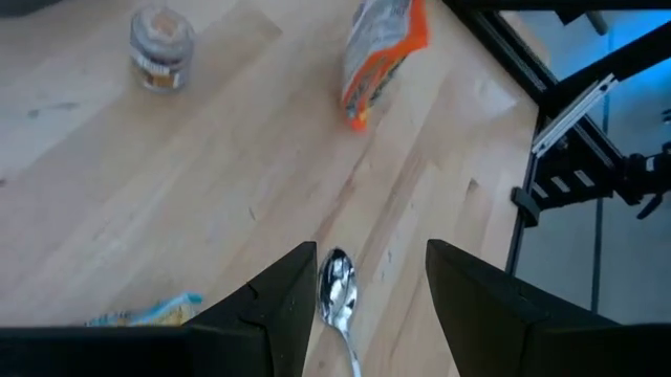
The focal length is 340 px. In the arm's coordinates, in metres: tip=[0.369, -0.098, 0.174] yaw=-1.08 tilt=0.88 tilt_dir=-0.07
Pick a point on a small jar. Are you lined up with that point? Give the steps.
Small jar: at (160, 49)
Going straight down, the gripper lands at: (222, 290)
Offset right in the picture ≈ -0.072 m
Offset up in the picture ≈ 0.147 m
Picture right, in the arm's axes = (cos(yaw), sin(yaw)) = (cos(-1.08), sin(-1.08)) = (0.471, -0.882)
Picture up, in the arm's axes = (-sin(yaw), cos(yaw)) = (0.882, 0.471)
Move = offset right * picture right + offset up * picture up = -0.072 * (0.471, -0.882) + 0.147 * (0.882, 0.471) = (0.096, 0.133) m
New position = tip + move = (0.369, -0.098) + (0.096, 0.133) = (0.465, 0.035) m
Length of the move = sqrt(0.096^2 + 0.133^2) = 0.164 m
Lined up (within 0.02 m)? 0.164 >= 0.02, so no
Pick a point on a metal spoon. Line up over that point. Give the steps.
Metal spoon: at (336, 293)
Going straight down, the gripper lands at: (222, 290)
Offset right in the picture ≈ 0.083 m
Offset up in the picture ≈ -0.001 m
Picture right, in the arm's axes = (cos(yaw), sin(yaw)) = (cos(-1.08), sin(-1.08)) = (0.471, -0.882)
Picture up, in the arm's axes = (-sin(yaw), cos(yaw)) = (0.882, 0.471)
Move = offset right * picture right + offset up * picture up = 0.083 * (0.471, -0.882) + (-0.001) * (0.882, 0.471) = (0.038, -0.074) m
New position = tip + move = (0.369, -0.098) + (0.038, -0.074) = (0.407, -0.172) m
Length of the move = sqrt(0.038^2 + (-0.074)^2) = 0.083 m
Lined up before moving (within 0.02 m)? 0.083 >= 0.02, so no
